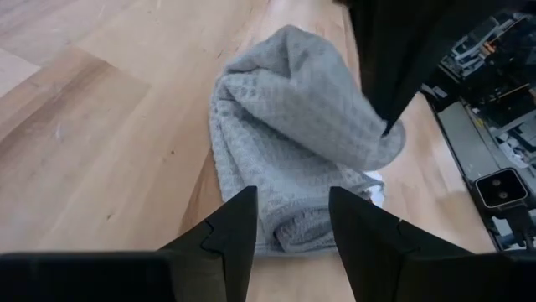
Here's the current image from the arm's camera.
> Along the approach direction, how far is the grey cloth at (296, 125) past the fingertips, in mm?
38 millimetres
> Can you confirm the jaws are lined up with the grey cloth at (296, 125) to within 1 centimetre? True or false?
false
